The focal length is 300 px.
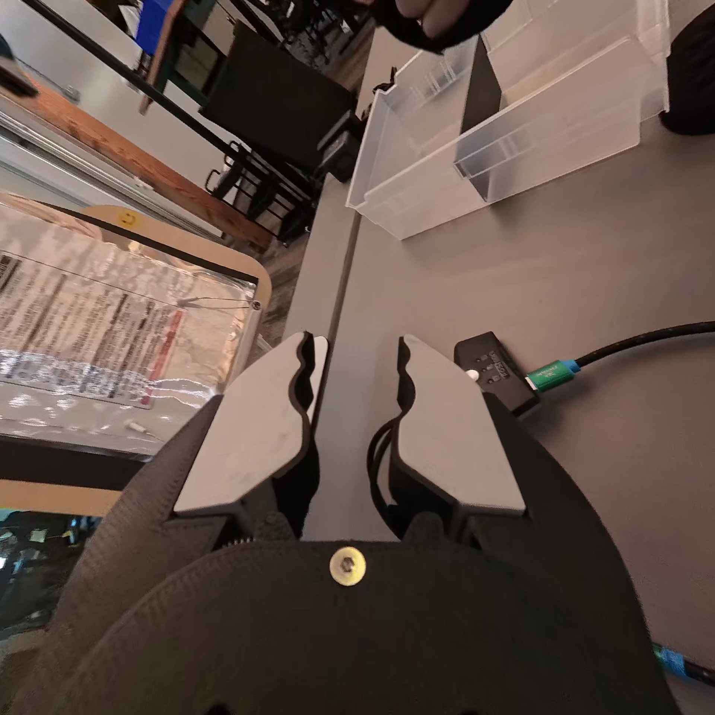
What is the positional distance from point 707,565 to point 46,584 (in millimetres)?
3687

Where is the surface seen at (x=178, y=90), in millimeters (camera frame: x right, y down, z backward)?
(-2581, -3857, -4336)

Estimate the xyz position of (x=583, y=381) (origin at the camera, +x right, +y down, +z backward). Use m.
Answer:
(0.177, 0.018, -0.234)

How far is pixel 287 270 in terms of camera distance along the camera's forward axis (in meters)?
2.54

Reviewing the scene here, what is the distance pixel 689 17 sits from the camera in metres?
0.27

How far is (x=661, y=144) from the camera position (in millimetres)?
252

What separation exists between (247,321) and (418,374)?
33.5cm

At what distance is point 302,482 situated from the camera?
0.07 meters

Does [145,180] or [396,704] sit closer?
[396,704]

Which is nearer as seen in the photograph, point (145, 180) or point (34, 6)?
point (34, 6)

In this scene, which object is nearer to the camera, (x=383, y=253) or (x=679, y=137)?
(x=679, y=137)

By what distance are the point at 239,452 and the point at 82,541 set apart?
13.708 feet

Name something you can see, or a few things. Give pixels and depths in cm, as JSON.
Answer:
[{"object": "grey worktop", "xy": [503, 290], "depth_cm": 30.8}, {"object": "black switch", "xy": [497, 373], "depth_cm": 25.3}]

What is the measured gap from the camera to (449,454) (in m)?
0.07

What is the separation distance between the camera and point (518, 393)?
23.4 cm

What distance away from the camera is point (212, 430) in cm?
8.0

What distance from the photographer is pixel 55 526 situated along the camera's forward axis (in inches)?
131.56

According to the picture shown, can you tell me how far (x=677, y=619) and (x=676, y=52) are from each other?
0.42 metres
